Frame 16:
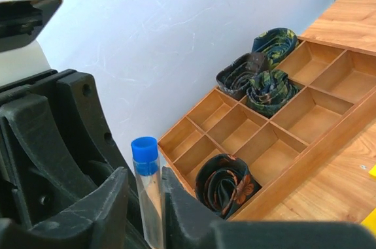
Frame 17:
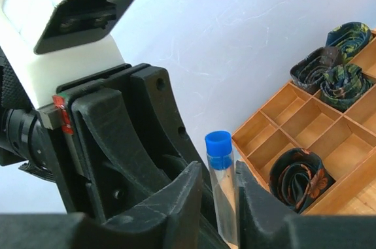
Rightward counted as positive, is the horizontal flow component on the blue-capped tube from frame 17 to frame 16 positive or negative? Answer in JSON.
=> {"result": "negative"}
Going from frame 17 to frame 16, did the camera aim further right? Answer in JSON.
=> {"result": "yes"}
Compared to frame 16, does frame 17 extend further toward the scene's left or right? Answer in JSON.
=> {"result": "left"}
